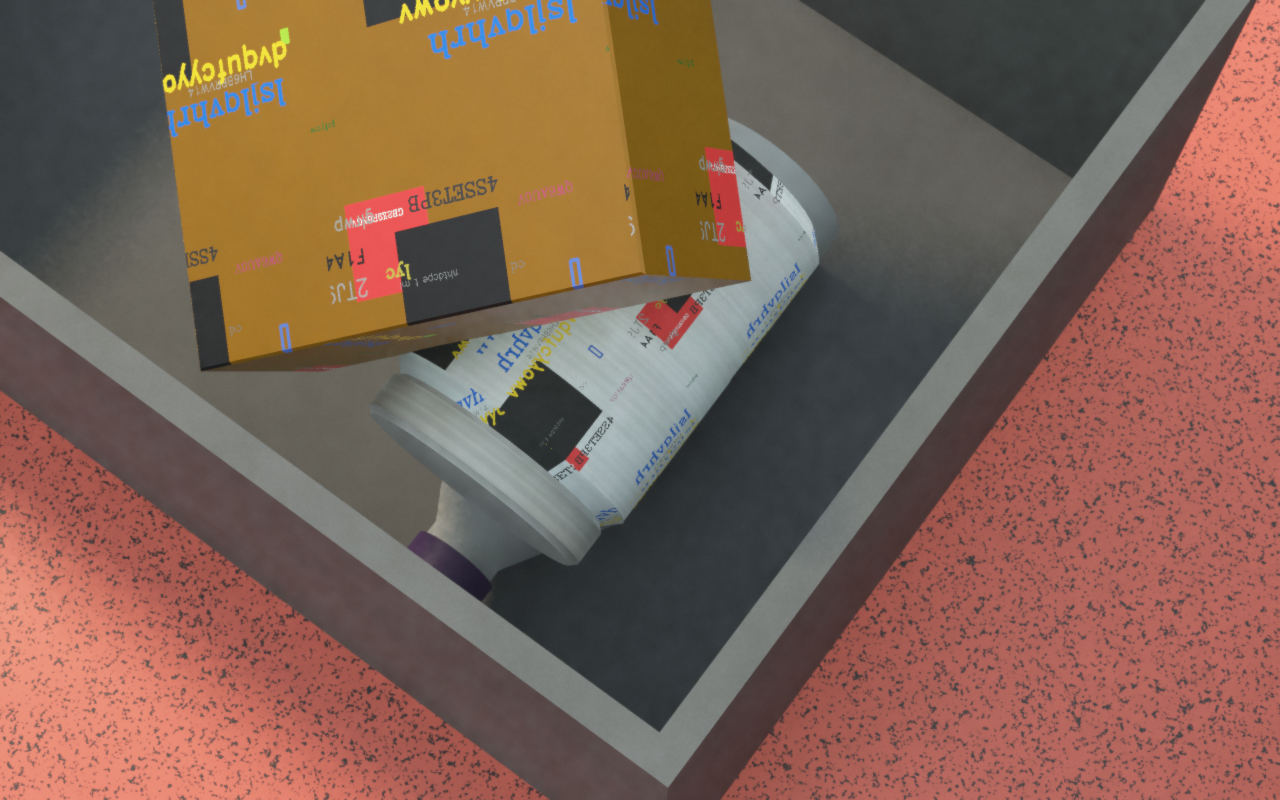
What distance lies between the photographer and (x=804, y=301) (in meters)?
0.873

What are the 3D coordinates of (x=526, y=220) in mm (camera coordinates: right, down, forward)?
(-29, -46, 635)

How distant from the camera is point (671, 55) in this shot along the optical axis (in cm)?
64.6

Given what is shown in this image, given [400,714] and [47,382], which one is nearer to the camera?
[47,382]

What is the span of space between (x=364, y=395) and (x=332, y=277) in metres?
0.195

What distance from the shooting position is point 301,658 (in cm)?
83.3

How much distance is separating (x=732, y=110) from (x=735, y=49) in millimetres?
25

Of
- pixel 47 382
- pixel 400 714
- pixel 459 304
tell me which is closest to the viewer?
pixel 459 304

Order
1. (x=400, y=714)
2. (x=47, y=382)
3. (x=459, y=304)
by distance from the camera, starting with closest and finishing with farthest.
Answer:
(x=459, y=304) < (x=47, y=382) < (x=400, y=714)

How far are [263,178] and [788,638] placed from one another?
19.2 cm

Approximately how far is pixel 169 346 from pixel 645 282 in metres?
0.286

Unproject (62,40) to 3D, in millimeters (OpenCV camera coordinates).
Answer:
(-211, -131, 905)

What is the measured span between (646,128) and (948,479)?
246 millimetres

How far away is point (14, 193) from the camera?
0.885m

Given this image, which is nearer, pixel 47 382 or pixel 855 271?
pixel 47 382

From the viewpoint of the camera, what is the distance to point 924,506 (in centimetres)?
81.3

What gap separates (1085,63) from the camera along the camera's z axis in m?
0.817

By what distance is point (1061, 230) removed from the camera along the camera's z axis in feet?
2.298

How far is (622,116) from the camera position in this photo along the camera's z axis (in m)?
0.620

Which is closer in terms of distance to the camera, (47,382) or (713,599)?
(47,382)

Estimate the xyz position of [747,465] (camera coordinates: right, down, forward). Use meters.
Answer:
(0.037, 0.023, 0.852)

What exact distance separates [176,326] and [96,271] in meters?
0.036

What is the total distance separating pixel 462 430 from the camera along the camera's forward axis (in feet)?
2.305
